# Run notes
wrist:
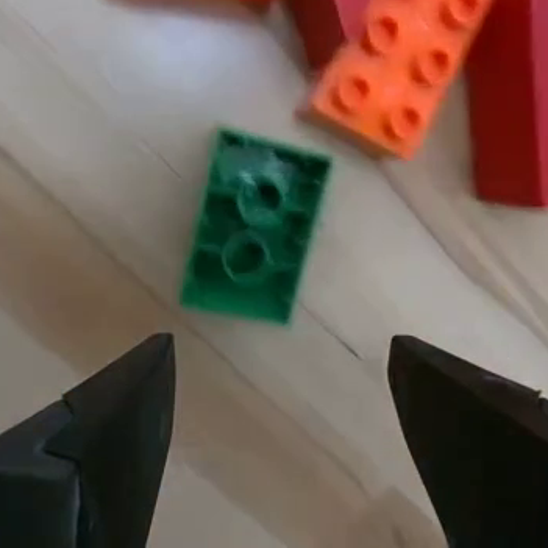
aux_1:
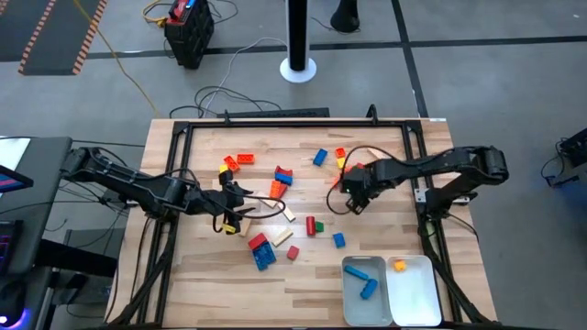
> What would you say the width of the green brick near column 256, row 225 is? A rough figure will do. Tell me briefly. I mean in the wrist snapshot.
The green brick near column 256, row 225 is approximately 3 cm in width.
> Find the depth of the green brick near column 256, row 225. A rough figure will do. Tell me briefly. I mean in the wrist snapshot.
The green brick near column 256, row 225 sits 14 cm from the camera.
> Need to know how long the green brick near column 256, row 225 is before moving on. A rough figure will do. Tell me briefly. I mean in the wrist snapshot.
The longest visible dimension of the green brick near column 256, row 225 is 5 cm.
